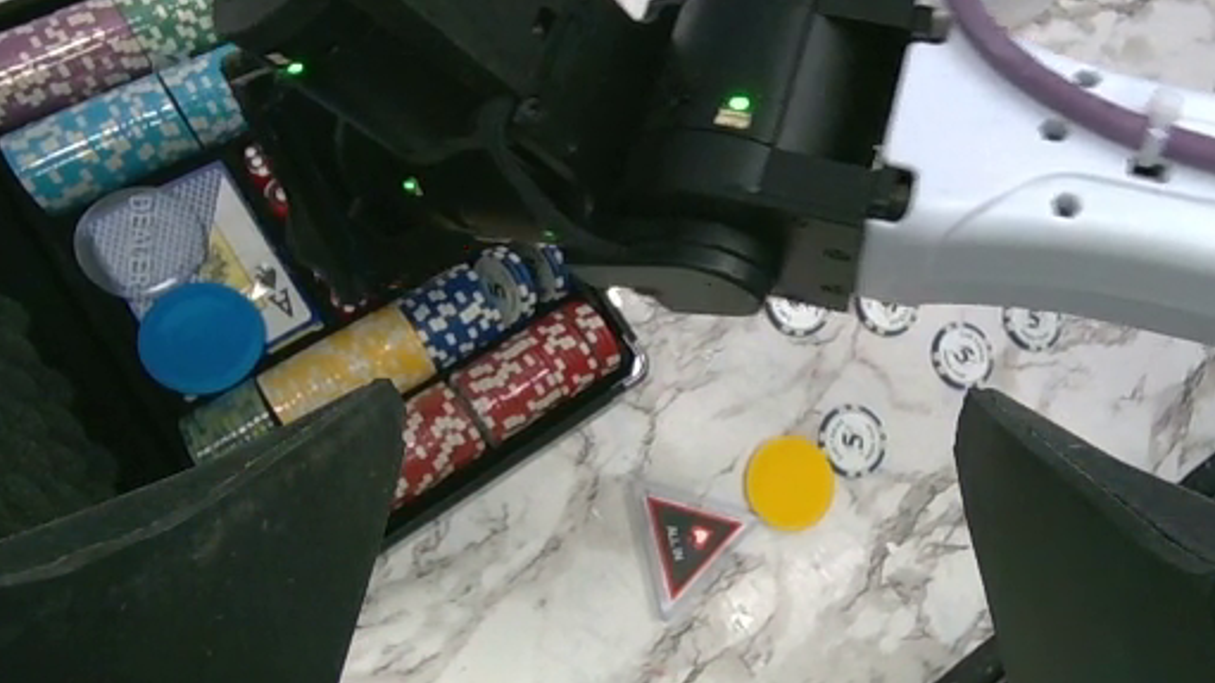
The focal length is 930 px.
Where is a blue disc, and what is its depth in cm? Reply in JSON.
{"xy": [200, 343], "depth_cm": 40.4}
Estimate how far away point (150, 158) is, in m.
0.412
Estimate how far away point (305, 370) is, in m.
0.404
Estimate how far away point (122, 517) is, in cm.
9.1
